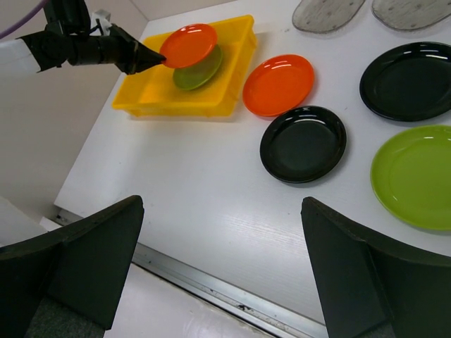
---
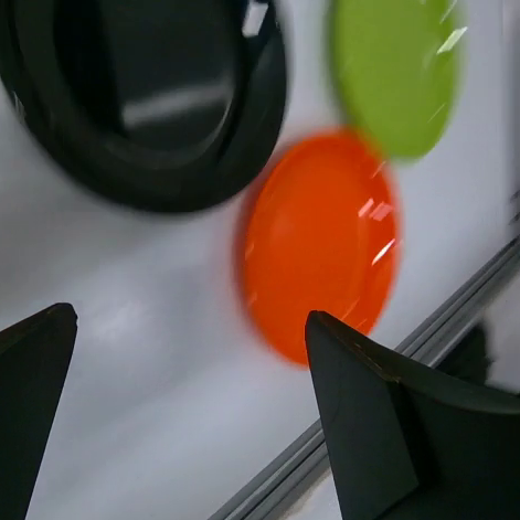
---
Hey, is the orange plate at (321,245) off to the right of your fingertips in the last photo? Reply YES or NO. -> YES
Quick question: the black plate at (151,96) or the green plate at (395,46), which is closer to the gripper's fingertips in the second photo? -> black plate
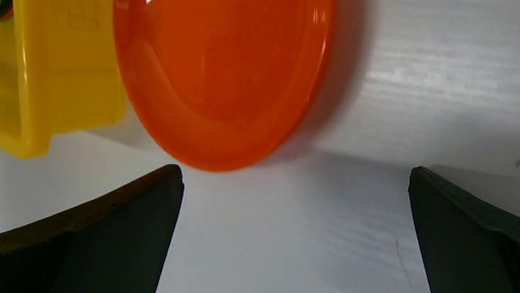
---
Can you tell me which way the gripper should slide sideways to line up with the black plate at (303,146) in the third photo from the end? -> right
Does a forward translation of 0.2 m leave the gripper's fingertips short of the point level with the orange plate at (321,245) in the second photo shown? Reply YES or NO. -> NO
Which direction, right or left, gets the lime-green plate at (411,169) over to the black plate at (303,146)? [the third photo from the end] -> left
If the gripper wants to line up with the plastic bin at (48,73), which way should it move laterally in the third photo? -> left
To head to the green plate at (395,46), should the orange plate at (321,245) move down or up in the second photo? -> up
